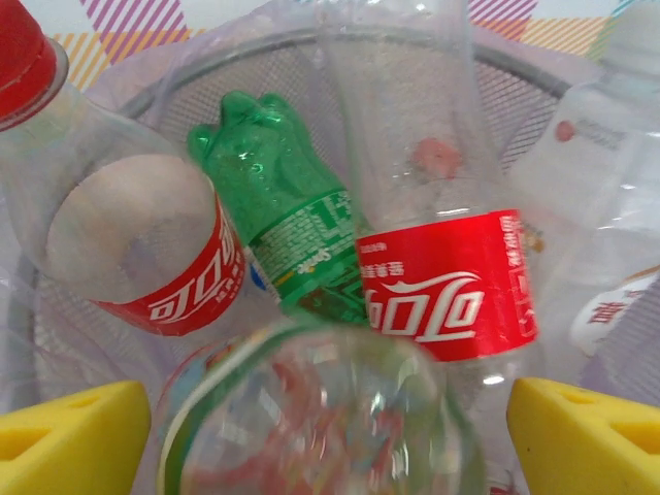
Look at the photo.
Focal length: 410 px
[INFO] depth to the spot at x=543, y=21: 42.0 centimeters
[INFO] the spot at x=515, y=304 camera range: 13.4 centimeters
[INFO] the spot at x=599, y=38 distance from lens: 44.4 centimeters
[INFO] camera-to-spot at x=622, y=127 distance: 12.9 centimeters
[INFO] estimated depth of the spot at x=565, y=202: 14.4 centimeters
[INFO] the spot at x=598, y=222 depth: 13.5 centimeters
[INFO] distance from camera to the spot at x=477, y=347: 13.2 centimeters
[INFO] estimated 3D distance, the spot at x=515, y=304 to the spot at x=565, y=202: 4.3 centimeters
